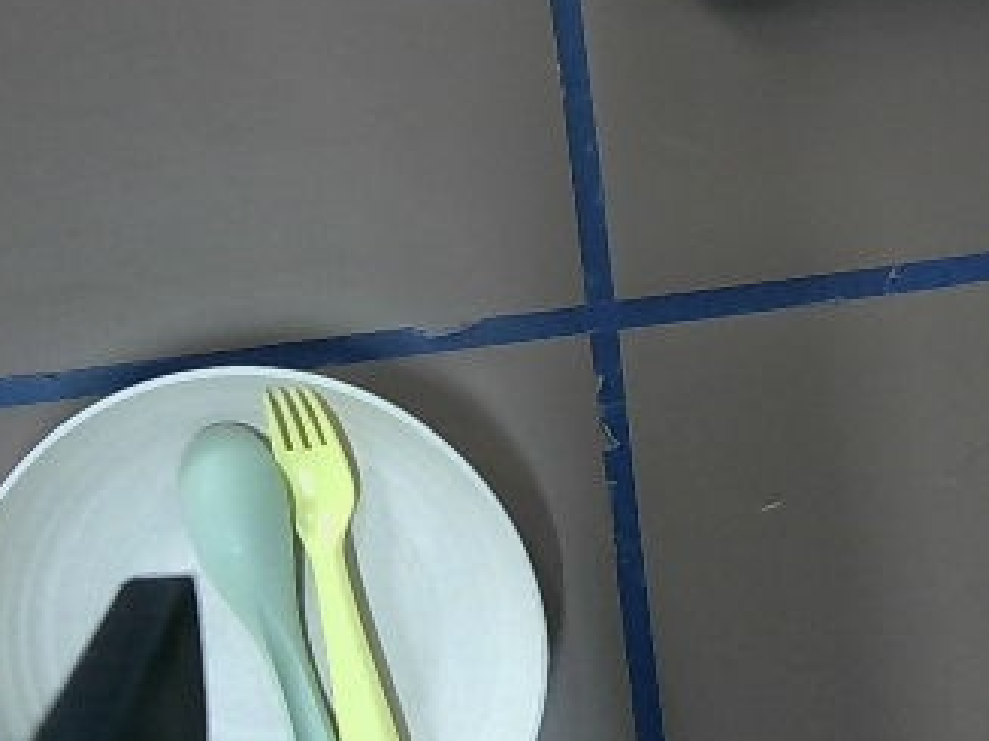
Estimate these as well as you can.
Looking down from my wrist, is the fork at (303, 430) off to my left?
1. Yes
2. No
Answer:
1
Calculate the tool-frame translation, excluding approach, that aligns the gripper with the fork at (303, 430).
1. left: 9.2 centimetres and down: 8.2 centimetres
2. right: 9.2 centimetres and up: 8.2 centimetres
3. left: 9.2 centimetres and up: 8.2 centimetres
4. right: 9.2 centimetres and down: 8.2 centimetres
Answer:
1
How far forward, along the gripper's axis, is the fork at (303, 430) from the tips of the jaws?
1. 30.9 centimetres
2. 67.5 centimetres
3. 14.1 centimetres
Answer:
1
